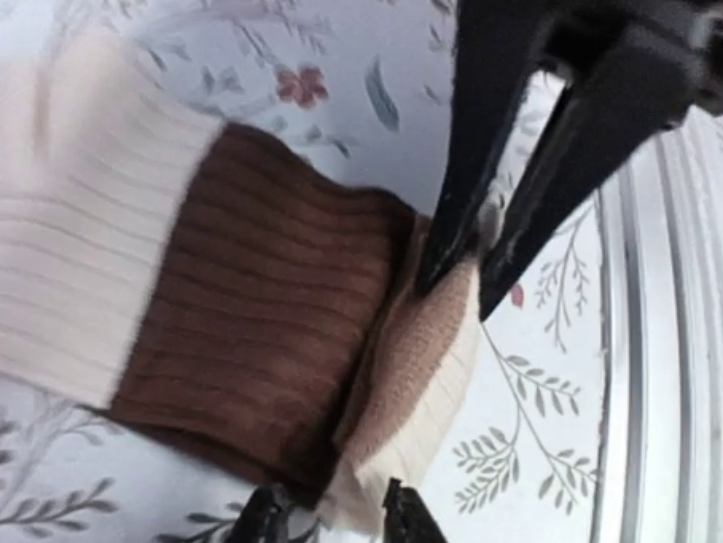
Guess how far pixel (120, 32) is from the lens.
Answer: ~0.149 m
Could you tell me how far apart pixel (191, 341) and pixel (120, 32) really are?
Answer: ~0.104 m
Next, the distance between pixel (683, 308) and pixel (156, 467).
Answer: ~0.197 m
